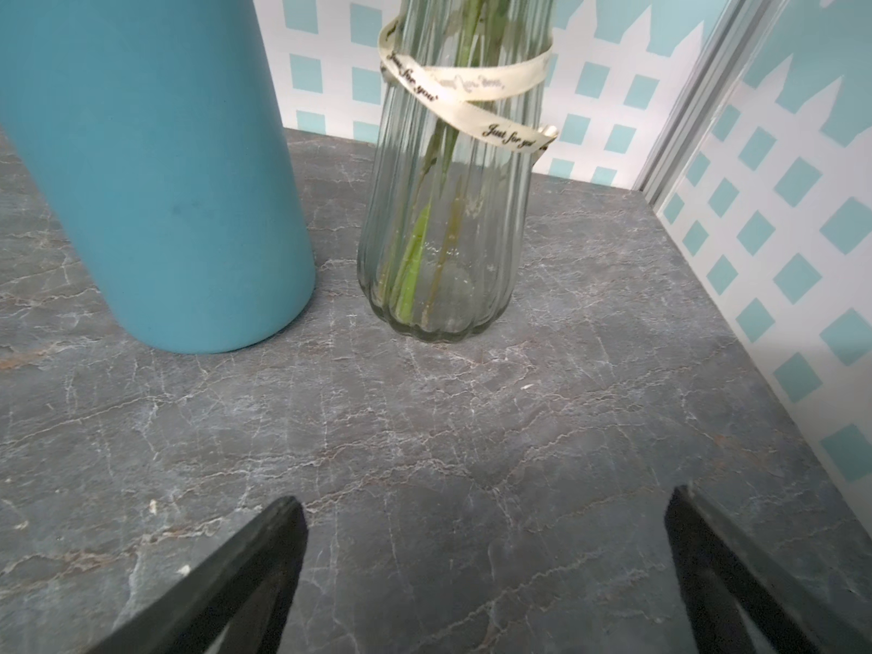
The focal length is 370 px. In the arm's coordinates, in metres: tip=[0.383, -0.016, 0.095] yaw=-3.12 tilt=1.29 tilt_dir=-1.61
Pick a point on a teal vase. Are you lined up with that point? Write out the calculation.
Teal vase: pixel (152, 187)
Going straight down, the gripper lands at: (441, 602)
Gap right in the picture ≈ -0.134 m
Gap up in the picture ≈ 0.100 m
Picture right, in the arm's axes = (cos(yaw), sin(yaw)) = (cos(-3.12), sin(-3.12)) = (-1.000, -0.022)
Picture up, in the arm's axes = (-sin(yaw), cos(yaw)) = (0.022, -1.000)
Move = gap right * picture right + gap up * picture up = -0.134 * (-1.000, -0.022) + 0.100 * (0.022, -1.000) = (0.136, -0.097) m
Target = tip + move = (0.383, -0.016) + (0.136, -0.097) = (0.519, -0.113) m
Length of the move = sqrt(0.136^2 + (-0.097)^2) = 0.167 m
Lined up (within 0.02 m)? 0.167 >= 0.02, so no
